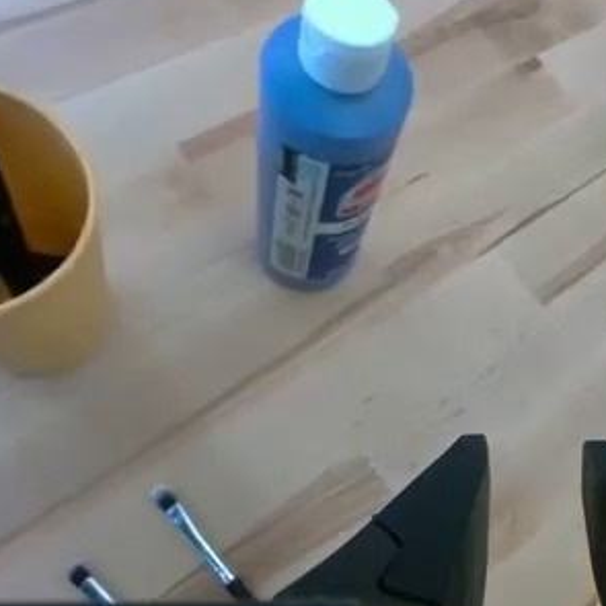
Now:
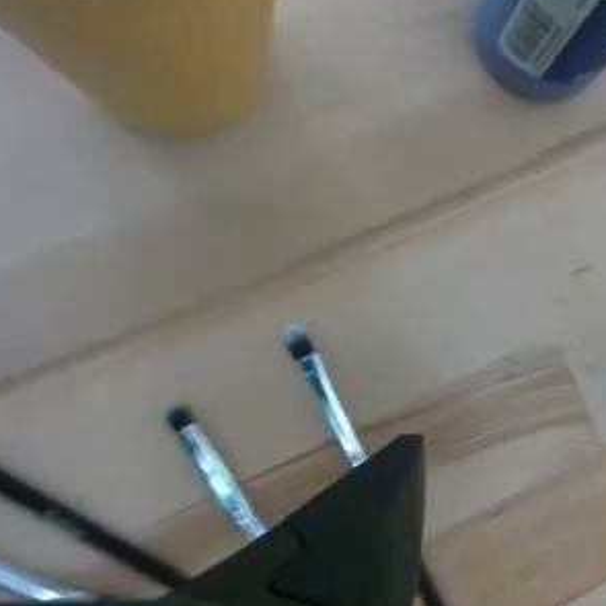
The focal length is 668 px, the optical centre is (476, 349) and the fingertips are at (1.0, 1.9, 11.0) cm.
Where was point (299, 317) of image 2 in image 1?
[161, 480]
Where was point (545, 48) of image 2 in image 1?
[299, 262]
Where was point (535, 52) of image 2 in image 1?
[295, 264]
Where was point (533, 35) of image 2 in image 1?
[289, 256]
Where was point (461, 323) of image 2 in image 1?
[285, 457]
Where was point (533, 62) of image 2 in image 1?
[297, 270]
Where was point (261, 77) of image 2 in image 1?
[105, 322]
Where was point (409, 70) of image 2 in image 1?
[215, 291]
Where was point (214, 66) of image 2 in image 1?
[67, 330]
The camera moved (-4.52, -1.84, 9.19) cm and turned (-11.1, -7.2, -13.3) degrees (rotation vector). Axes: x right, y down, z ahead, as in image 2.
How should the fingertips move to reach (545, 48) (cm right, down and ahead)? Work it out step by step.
In image 1: (299, 262)
Lens distortion: small
Corrected for the turn = (299, 262) rotated by (11.1, 7.2, 13.3) degrees = (420, 99)
Parallax in x = 420 - 545 = -125 px
Pixels from centre = 420 - 476 = -56 px
Depth = (focal length * move right - pixels from centre * move ahead) / parallax = (668 * (-4.52) - (-56) * 9.19) / (-125) = (-3019.36 - (-514.64)) / (-125) = -2504.72 / (-125) = 20.0 cm
Right of the camera = (x - centre x) * depth / focal length = (545 - 476) * 20.0 / 668 = 2.1 cm
Down from the camera = (y - centre y) * depth / focal length = (48 - 349) * 20.0 / 668 = -9.0 cm
From the fingertips = (right, down, depth) - fingertips = (2.1, -9.0, 20.0) - (1.0, 1.9, 11.0) = (1.1, -10.9, 9.0) cm
Would the fingertips close on that exact spot? no
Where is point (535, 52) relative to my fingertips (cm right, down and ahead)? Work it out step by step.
In image 1: (295, 264)
Lens distortion: small
Corrected for the turn = (295, 264) rotated by (11.1, 7.2, 13.3) degrees = (415, 101)
Parallax in x = 415 - 535 = -120 px
Pixels from centre = 415 - 476 = -61 px
Depth = (focal length * move right - pixels from centre * move ahead) / parallax = (668 * (-4.52) - (-61) * 9.19) / (-120) = (-3019.36 - (-560.59)) / (-120) = -2458.77 / (-120) = 20.5 cm
Right of the camera = (x - centre x) * depth / focal length = (535 - 476) * 20.5 / 668 = 1.8 cm
Down from the camera = (y - centre y) * depth / focal length = (52 - 349) * 20.5 / 668 = -9.1 cm
From the fingertips = (right, down, depth) - fingertips = (1.8, -9.1, 20.5) - (1.0, 1.9, 11.0) = (0.8, -11.0, 9.5) cm
Would the fingertips close on that exact spot? no
